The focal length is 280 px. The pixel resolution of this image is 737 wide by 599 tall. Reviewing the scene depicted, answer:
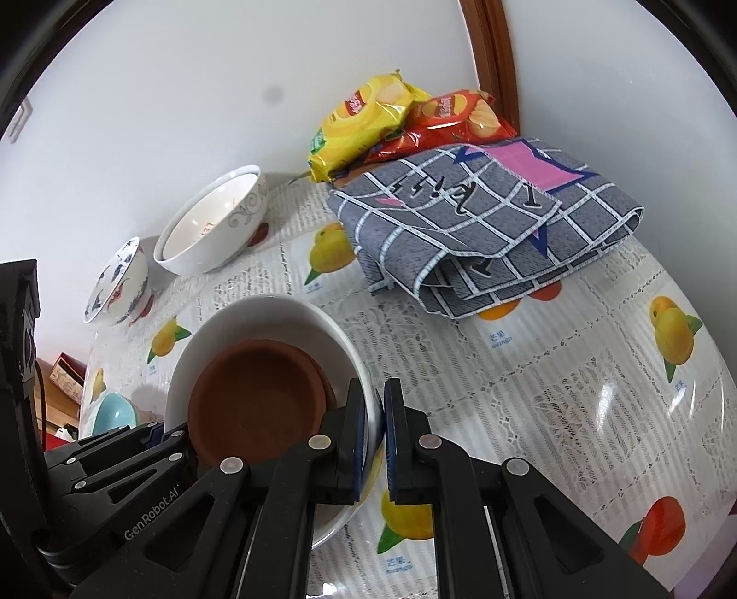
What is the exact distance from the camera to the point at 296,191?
392 mm

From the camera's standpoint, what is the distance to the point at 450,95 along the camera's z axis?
0.299 meters

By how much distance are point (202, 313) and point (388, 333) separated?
0.764ft

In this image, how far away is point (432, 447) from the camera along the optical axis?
75mm

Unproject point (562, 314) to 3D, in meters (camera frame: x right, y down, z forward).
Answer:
(0.145, 0.000, 0.184)

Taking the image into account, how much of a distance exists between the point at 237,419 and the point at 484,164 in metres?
0.293

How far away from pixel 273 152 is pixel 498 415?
47.8 cm

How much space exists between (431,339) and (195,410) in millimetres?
162

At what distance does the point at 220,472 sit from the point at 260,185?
1.101 feet

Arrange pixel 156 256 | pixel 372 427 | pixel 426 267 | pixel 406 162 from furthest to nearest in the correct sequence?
pixel 156 256, pixel 406 162, pixel 426 267, pixel 372 427

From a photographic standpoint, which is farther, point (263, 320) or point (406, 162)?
point (406, 162)

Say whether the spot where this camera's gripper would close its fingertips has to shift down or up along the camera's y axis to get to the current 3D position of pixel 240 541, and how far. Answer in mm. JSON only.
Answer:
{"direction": "down", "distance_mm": 19}

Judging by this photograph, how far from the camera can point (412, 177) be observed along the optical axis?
253 millimetres

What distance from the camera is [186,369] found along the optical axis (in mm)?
134

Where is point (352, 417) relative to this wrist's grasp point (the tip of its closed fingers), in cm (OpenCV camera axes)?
(-0.8, -0.2, -4.0)

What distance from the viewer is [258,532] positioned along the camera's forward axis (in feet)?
0.141

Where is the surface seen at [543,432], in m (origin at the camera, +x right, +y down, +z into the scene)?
(0.109, 0.076, 0.148)

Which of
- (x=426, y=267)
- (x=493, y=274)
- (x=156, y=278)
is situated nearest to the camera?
(x=426, y=267)

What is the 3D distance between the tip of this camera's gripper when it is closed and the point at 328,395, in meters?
0.023

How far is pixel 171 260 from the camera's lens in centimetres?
27.2

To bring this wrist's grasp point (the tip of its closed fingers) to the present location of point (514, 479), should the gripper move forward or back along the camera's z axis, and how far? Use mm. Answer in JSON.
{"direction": "back", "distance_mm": 70}

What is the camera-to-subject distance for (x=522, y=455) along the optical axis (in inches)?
5.72

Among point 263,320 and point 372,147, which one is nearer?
point 263,320

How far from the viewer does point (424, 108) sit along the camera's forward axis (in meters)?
0.308

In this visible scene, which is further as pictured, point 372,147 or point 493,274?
point 372,147

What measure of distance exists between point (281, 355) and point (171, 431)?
0.253 ft

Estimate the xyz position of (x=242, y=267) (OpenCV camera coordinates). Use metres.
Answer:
(-0.160, -0.057, 0.316)
